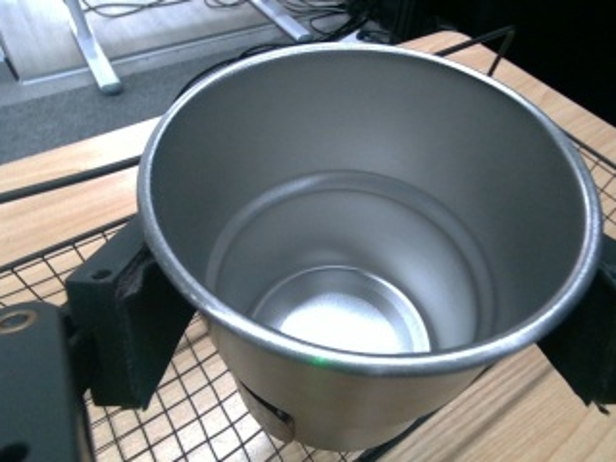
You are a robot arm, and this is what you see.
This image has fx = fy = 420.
in the picture how much farther away the surface at [10, 295] is than the steel cup seen at [370, 260]
Report lengths in millimetres. A rough figure will do. Number only. 133
in the picture how much farther away the surface at [27, 31] is than the surface at [102, 212]
Report lengths in millimetres. A rough figure will do. Number only. 1356
in the picture how much farther away the surface at [124, 77] is than the surface at [154, 407]
Report lengths in millimetres. A rough figure will do. Number only. 1307
